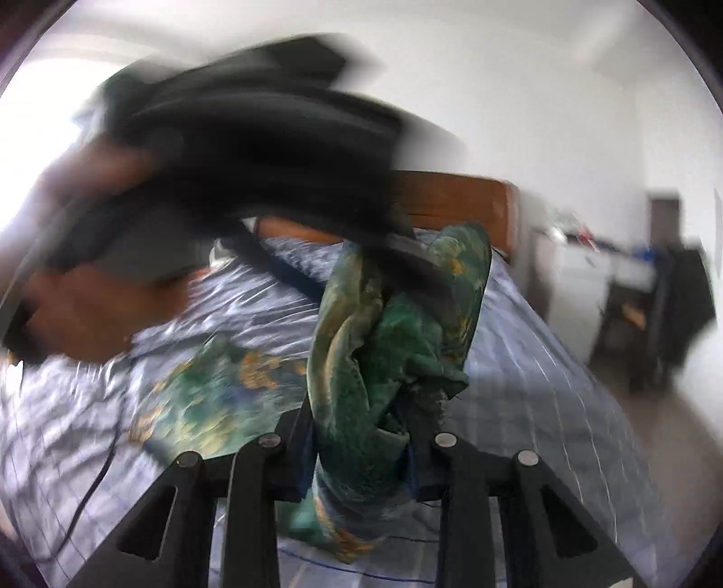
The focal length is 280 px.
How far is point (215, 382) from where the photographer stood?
343 mm

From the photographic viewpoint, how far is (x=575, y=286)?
3.937 ft

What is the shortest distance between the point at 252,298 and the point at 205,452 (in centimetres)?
71.3

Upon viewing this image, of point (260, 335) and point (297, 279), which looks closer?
point (297, 279)

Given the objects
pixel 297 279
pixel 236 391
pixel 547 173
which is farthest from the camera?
pixel 547 173

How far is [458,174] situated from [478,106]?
59.7cm

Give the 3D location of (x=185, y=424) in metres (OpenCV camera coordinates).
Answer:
(-0.194, 0.128, 0.256)

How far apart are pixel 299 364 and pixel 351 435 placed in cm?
31.3

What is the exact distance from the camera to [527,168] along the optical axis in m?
1.459

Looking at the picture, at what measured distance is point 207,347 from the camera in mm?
412

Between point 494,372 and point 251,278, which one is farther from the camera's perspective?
point 251,278

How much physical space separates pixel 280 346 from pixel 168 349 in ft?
0.859

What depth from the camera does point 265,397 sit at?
0.320m

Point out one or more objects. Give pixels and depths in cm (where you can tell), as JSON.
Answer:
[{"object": "garment", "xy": [213, 398], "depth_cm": 30.5}, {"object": "black cable", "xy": [95, 484]}]

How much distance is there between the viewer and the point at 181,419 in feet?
0.859

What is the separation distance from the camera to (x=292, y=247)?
5.421 ft

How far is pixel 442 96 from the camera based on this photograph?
4.765 feet

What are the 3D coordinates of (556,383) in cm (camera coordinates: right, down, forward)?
(36.5, 12.8, 39.5)
